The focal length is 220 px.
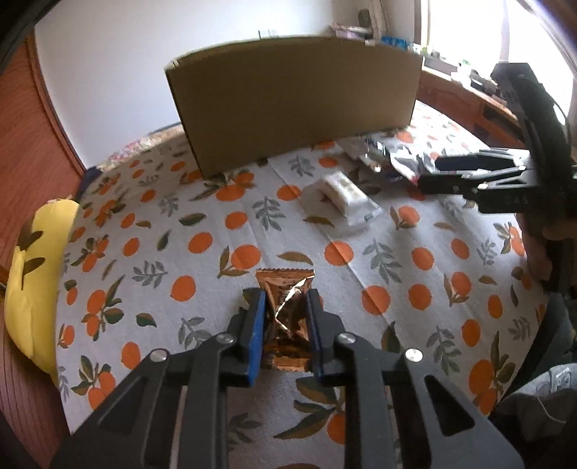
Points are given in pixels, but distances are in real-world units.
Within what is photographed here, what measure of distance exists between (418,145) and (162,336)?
1.128 feet

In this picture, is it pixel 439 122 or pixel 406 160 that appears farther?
pixel 439 122

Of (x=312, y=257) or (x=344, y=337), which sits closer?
(x=344, y=337)

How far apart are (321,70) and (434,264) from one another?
0.20m

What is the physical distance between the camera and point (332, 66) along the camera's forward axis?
16.2 centimetres

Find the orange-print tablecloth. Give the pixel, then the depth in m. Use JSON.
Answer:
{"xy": [379, 231], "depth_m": 0.162}

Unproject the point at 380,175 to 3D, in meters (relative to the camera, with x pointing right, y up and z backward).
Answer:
(0.094, 0.064, -0.202)

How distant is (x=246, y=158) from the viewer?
21.6 cm

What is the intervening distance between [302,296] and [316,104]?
0.19 meters

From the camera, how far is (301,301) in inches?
4.47

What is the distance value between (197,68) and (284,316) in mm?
185

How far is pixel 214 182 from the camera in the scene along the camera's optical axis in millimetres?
210

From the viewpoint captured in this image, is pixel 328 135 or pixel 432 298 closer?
pixel 432 298

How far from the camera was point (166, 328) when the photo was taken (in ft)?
0.41

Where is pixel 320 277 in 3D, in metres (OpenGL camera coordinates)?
(0.022, -0.025, -0.143)

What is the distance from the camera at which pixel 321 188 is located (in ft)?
0.64

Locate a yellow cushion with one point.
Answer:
[36,278]

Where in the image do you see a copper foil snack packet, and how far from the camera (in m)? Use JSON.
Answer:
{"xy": [287, 307], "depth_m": 0.111}

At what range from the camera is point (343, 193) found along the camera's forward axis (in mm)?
166

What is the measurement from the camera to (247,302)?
0.14m
